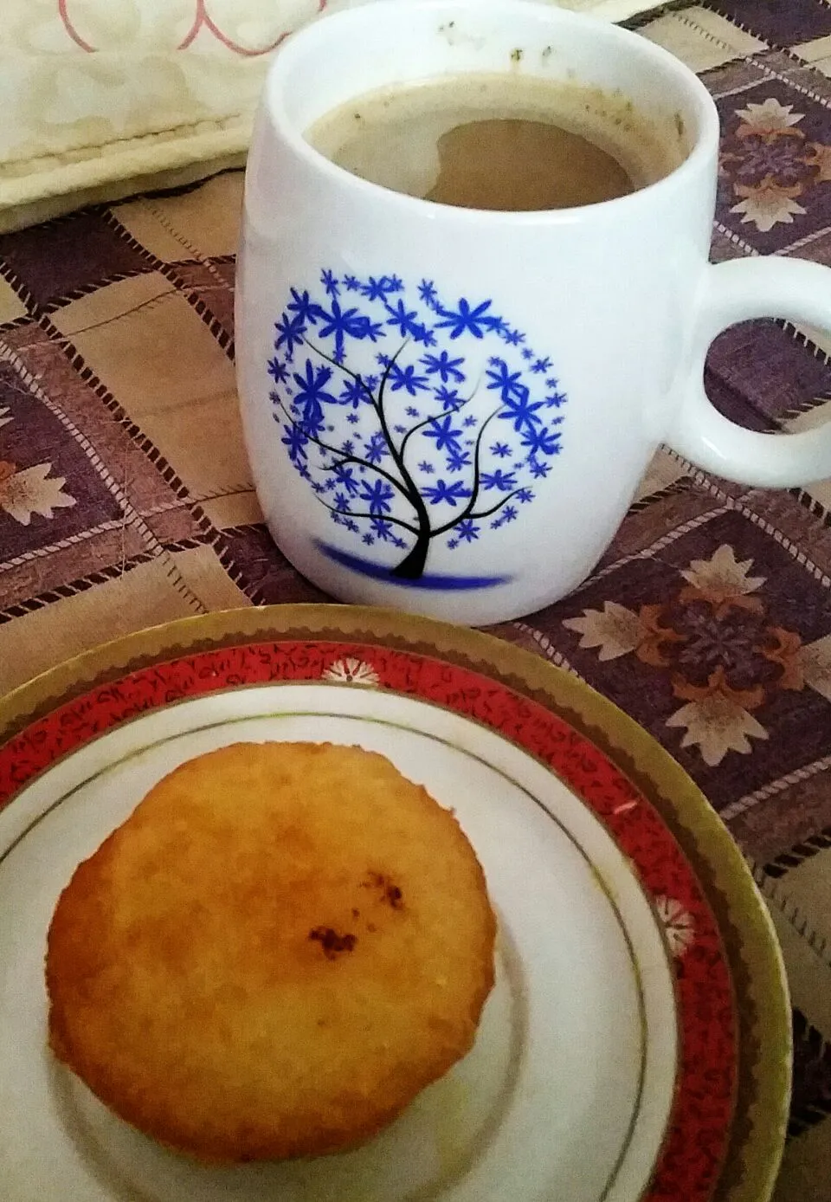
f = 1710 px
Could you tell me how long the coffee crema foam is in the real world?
0.072 m
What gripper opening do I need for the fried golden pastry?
0.071 m
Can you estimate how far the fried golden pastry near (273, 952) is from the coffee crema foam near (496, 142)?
0.164 m
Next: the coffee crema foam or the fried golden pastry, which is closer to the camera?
the fried golden pastry
